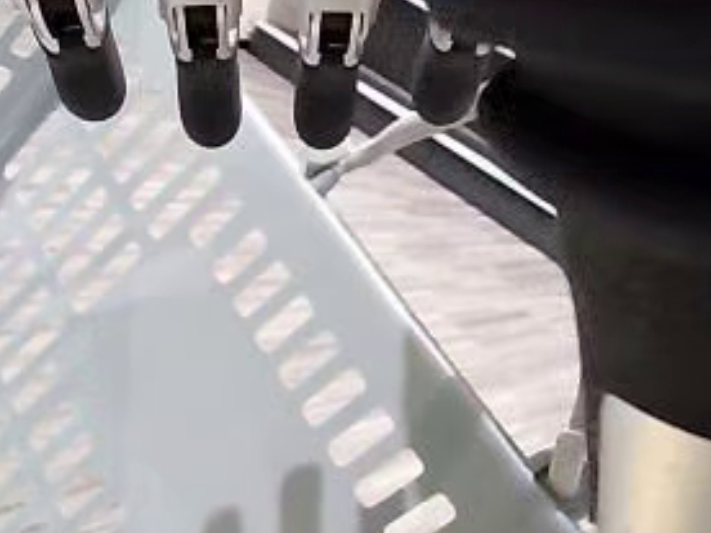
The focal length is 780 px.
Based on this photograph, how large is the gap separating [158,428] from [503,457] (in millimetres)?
108

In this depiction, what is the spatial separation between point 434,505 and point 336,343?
0.159 ft

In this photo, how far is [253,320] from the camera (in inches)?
8.62

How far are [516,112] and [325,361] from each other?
13.8 cm

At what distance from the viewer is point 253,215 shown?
223 millimetres

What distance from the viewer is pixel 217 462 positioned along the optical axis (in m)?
0.217

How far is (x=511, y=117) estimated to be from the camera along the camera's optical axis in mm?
76

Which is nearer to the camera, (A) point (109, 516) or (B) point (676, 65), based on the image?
(B) point (676, 65)

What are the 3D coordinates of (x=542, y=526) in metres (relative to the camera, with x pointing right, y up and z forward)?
(0.041, -0.057, 0.170)

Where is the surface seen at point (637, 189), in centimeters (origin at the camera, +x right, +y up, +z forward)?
(2.4, 0.6, 6.9)

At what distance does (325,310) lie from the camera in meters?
0.207

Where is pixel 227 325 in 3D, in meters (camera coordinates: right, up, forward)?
(-0.037, -0.017, 0.224)

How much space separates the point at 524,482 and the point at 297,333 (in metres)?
0.072

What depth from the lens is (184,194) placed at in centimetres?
23.8

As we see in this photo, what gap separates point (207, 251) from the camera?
230 millimetres

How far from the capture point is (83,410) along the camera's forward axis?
24.6 centimetres

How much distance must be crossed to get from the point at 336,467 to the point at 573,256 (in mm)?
131

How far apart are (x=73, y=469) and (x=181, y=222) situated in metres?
0.089

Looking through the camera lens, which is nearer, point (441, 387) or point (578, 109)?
point (578, 109)

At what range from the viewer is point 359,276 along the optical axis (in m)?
0.204

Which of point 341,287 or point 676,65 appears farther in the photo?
point 341,287
